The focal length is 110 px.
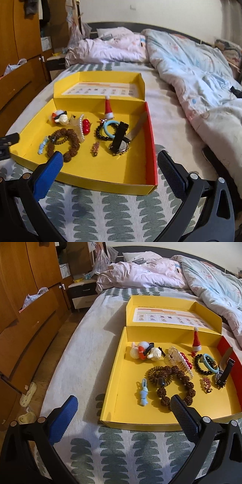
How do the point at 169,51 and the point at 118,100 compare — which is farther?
the point at 169,51

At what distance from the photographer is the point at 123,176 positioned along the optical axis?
21.1 centimetres

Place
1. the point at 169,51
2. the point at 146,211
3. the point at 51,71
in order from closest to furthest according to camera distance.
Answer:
the point at 146,211 → the point at 169,51 → the point at 51,71

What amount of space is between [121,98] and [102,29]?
130.7cm

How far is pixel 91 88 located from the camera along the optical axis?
0.441 m

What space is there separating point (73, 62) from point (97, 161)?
37.19 inches

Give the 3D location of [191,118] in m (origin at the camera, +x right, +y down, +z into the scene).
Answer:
(0.236, -0.006, 0.334)

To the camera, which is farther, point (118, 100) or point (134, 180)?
point (118, 100)

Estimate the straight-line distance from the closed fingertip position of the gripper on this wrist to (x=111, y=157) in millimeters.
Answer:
126

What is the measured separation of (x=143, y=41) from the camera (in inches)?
35.05

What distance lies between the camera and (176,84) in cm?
44.3

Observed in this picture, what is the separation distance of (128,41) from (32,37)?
3.877ft

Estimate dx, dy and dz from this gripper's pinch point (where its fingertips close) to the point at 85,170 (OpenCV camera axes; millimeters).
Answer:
(-61, 69, 89)

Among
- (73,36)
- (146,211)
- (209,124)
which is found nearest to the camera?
(146,211)

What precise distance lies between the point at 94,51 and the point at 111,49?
14.2 centimetres

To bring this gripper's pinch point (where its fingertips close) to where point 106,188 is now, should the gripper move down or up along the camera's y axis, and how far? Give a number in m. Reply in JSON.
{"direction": "down", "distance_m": 0.080}

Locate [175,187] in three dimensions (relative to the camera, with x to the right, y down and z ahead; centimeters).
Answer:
(4.4, 5.1, 7.2)

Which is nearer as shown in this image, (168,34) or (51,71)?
(168,34)

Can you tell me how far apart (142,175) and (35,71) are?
1.651 m

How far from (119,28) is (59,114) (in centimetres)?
132.7

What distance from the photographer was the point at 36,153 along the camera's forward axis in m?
0.237

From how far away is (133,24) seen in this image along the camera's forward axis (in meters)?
1.162

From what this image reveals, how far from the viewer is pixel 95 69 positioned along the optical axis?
68.8 centimetres

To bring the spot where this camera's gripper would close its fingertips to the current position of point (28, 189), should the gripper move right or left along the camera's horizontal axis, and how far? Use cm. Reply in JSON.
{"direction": "left", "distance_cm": 4.7}

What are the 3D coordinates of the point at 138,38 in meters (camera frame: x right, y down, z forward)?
(0.188, -0.784, 0.893)

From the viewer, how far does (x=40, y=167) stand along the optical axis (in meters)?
0.070

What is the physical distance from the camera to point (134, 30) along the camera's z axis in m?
1.223
